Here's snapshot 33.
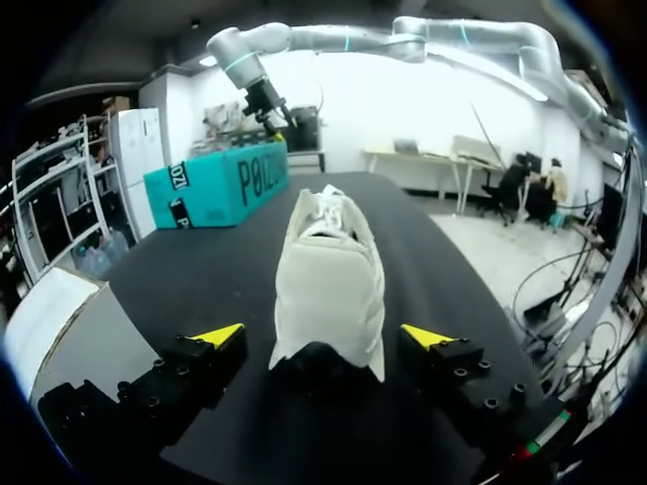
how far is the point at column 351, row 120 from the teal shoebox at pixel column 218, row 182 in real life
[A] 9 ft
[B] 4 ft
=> A
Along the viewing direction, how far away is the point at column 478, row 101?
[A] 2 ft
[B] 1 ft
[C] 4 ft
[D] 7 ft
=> D
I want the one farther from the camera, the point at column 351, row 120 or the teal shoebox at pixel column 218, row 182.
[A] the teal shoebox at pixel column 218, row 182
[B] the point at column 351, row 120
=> B
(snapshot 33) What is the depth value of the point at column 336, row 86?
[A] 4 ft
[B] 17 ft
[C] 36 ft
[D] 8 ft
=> D
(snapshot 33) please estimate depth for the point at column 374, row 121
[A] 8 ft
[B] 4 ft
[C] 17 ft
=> A
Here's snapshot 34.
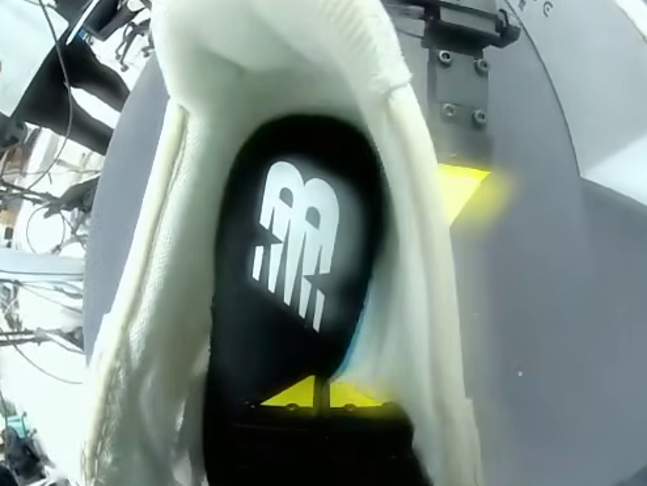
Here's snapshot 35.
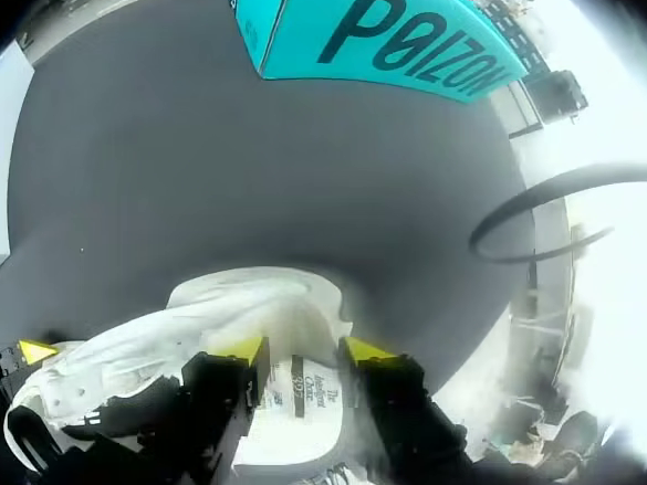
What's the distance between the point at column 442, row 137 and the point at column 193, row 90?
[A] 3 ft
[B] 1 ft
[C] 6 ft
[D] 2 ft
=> B
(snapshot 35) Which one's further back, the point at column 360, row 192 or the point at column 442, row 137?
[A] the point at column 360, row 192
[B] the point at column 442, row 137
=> B
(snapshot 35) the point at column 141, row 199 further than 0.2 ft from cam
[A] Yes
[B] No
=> A
